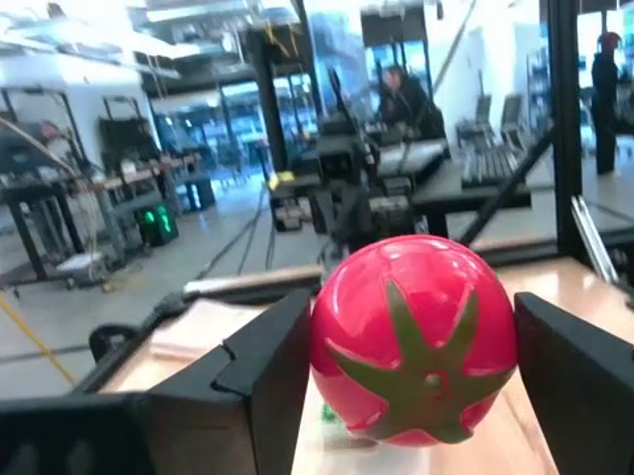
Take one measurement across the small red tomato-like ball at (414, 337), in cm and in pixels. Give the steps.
True span ≈ 5.0 cm
Edge pixels: (414, 235), (414, 445)
Span in pixels = 445 - 235 = 210 px
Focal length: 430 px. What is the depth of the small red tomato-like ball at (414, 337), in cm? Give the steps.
Distance = focal length * true span / span in pixels = 430 * 5.0 / 210 = 10.2 cm
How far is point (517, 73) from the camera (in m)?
4.812
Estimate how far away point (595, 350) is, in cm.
7.3
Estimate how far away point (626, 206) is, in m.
3.425
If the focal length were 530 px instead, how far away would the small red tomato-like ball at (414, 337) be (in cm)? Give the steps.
Distance = focal length * true span / span in pixels = 530 * 5.0 / 210 = 12.6 cm
